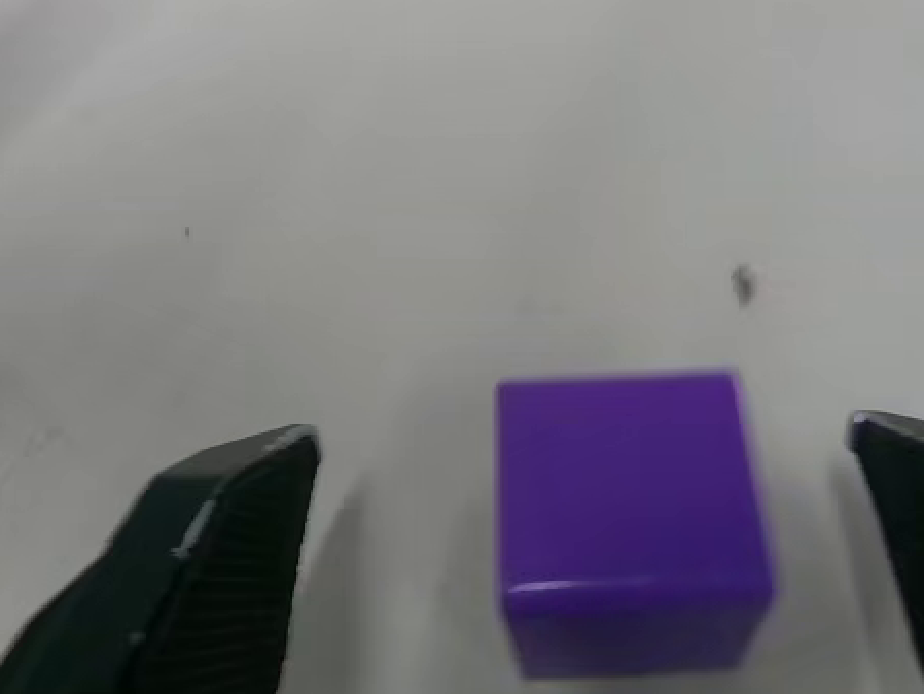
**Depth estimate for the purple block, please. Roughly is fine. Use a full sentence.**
The estimated depth of the purple block from the camera is 3 in.

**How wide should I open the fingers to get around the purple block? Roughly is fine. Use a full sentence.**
In reality, the purple block is 1 in wide.

